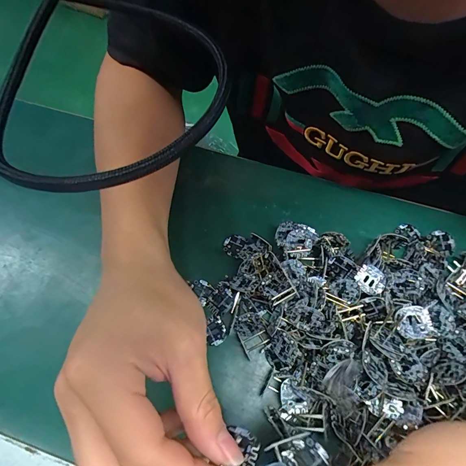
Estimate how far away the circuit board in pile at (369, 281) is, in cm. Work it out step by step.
Edges: (357, 271), (384, 288)
Real span ≈ 2.6 cm
Apparent span = √((384 − 357)² + (288 − 271)²) = 32 px
Focal length ≈ 310 px
Depth = focal length × real span ÷ apparent span = 310 × 2.6 ÷ 32 = 25.2 cm
